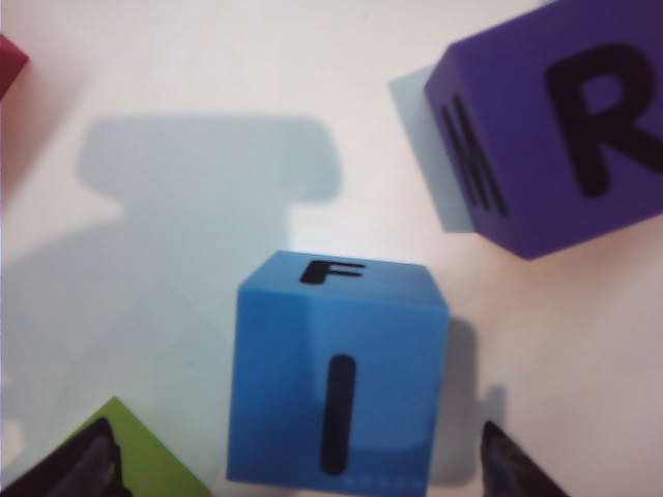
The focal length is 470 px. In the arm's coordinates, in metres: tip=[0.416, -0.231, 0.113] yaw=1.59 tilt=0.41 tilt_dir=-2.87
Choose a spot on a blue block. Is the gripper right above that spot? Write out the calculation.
Blue block: pixel (342, 341)
Spot straight below the gripper: (309, 400)
Error right in the picture: about 0.007 m
Error up in the picture: about 0.015 m
Picture right, in the arm's axes = (cos(yaw), sin(yaw)) = (cos(1.59), sin(1.59)) = (-0.019, 1.000)
Picture up, in the arm's axes = (-sin(yaw), cos(yaw)) = (-1.000, -0.019)
Move = error right * picture right + error up * picture up = 0.007 * (-0.019, 1.000) + 0.015 * (-1.000, -0.019) = (-0.015, 0.007) m
Goal = tip + move = (0.416, -0.231) + (-0.015, 0.007) = (0.401, -0.224) m
Length of the move = sqrt((-0.015)^2 + 0.007^2) = 0.017 m
Lined up (within 0.02 m)? 0.017 < 0.02, so yes
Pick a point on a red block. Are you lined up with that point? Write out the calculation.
Red block: pixel (12, 59)
Spot straight below the gripper: (309, 400)
Error right in the picture: about -0.102 m
Error up in the picture: about 0.090 m
Picture right, in the arm's axes = (cos(yaw), sin(yaw)) = (cos(1.59), sin(1.59)) = (-0.019, 1.000)
Picture up, in the arm's axes = (-sin(yaw), cos(yaw)) = (-1.000, -0.019)
Move = error right * picture right + error up * picture up = -0.102 * (-0.019, 1.000) + 0.090 * (-1.000, -0.019) = (-0.088, -0.104) m
Goal = tip + move = (0.416, -0.231) + (-0.088, -0.104) = (0.328, -0.335) m
Length of the move = sqrt((-0.088)^2 + (-0.104)^2) = 0.136 m
Lined up (within 0.02 m)? 0.136 >= 0.02, so no
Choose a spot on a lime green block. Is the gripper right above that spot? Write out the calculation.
Lime green block: pixel (152, 473)
Spot straight below the gripper: (309, 400)
Error right in the picture: about -0.059 m
Error up in the picture: about -0.046 m
Picture right, in the arm's axes = (cos(yaw), sin(yaw)) = (cos(1.59), sin(1.59)) = (-0.019, 1.000)
Picture up, in the arm's axes = (-sin(yaw), cos(yaw)) = (-1.000, -0.019)
Move = error right * picture right + error up * picture up = -0.059 * (-0.019, 1.000) + (-0.046) * (-1.000, -0.019) = (0.047, -0.058) m
Goal = tip + move = (0.416, -0.231) + (0.047, -0.058) = (0.463, -0.289) m
Length of the move = sqrt(0.047^2 + (-0.058)^2) = 0.075 m
Lined up (within 0.02 m)? 0.075 >= 0.02, so no
